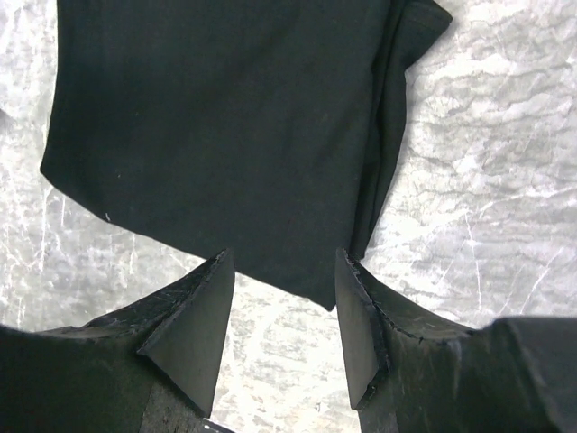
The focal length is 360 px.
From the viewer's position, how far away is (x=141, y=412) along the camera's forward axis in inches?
2.65

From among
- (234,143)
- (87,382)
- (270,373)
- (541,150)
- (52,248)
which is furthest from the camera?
(52,248)

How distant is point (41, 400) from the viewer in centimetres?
4.3

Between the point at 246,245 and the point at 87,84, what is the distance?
0.192m

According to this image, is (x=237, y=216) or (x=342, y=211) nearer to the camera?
(x=342, y=211)

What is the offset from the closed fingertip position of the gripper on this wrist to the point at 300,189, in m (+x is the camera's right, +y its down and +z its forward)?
(0.009, -0.036, 0.100)

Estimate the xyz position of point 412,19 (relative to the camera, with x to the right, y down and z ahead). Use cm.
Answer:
(6.6, -11.0, 19.8)

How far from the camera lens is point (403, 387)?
0.057 metres

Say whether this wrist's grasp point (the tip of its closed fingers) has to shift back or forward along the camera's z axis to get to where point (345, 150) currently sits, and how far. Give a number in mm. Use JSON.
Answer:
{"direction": "forward", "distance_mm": 79}

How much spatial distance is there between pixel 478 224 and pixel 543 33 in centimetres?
10.9

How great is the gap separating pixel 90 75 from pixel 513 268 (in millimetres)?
349

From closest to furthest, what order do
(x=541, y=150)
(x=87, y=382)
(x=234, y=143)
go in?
(x=87, y=382) → (x=541, y=150) → (x=234, y=143)

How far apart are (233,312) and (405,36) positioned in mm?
255

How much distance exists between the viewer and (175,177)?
0.279m

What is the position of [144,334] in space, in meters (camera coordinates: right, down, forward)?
(-0.028, 0.022, 0.066)

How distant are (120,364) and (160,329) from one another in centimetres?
1.7

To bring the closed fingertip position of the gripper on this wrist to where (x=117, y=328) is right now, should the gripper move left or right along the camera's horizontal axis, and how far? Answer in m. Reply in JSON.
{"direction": "left", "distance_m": 0.030}

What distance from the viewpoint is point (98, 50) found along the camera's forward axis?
284 millimetres

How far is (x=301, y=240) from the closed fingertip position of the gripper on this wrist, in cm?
10.8

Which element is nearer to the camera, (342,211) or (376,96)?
(376,96)

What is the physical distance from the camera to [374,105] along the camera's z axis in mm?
215

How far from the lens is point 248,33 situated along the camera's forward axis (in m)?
0.234

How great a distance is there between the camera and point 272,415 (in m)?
0.334

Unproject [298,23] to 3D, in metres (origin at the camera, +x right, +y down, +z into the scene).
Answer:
(0.002, -0.120, 0.220)

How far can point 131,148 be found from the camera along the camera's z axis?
0.286m

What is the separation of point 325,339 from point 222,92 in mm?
207

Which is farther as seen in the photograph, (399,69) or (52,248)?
(52,248)
